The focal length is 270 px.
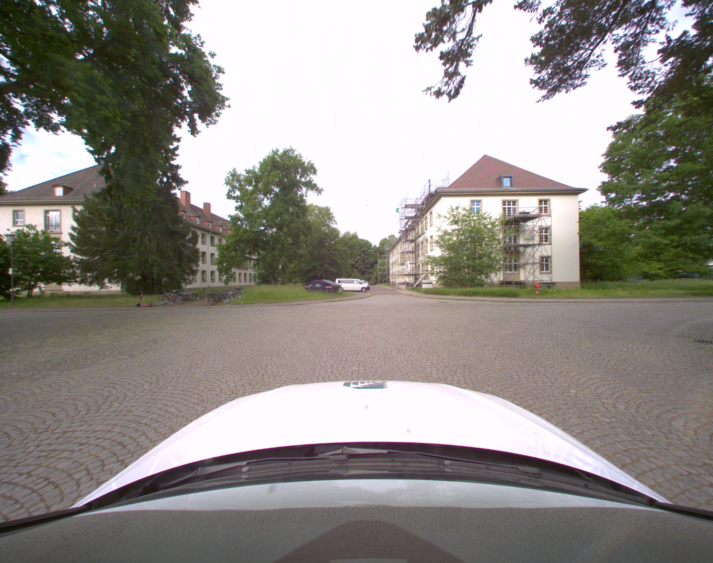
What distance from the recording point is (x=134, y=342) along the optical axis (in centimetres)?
739

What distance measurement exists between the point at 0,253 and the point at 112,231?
763cm

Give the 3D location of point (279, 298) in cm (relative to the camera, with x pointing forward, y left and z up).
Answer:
(2180, 673, -146)

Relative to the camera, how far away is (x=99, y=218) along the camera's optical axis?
24.0 meters

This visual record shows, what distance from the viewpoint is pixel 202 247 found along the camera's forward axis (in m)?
50.1

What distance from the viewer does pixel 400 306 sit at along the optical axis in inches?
602

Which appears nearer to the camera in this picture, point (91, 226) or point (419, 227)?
point (91, 226)

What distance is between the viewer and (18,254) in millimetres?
21871

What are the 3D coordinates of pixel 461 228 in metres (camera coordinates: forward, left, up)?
(26.75, -10.00, 5.14)

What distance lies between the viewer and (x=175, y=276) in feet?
82.2

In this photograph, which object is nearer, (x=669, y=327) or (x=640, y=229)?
(x=669, y=327)

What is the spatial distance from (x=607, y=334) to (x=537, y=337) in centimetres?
207

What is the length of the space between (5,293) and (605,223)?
51.7m

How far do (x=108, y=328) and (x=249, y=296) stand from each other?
1119cm

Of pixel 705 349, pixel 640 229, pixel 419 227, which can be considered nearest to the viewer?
pixel 705 349

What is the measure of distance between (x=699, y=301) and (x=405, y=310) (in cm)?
1756

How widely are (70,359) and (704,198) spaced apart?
39740mm

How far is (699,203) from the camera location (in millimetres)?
18871

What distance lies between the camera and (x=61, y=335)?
904 cm

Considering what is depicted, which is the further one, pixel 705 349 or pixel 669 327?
pixel 669 327

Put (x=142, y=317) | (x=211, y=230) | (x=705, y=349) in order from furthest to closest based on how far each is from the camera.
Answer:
(x=211, y=230)
(x=142, y=317)
(x=705, y=349)

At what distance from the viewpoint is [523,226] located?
3251 centimetres

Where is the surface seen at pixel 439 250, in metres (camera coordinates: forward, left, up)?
(34.16, -9.96, 3.71)
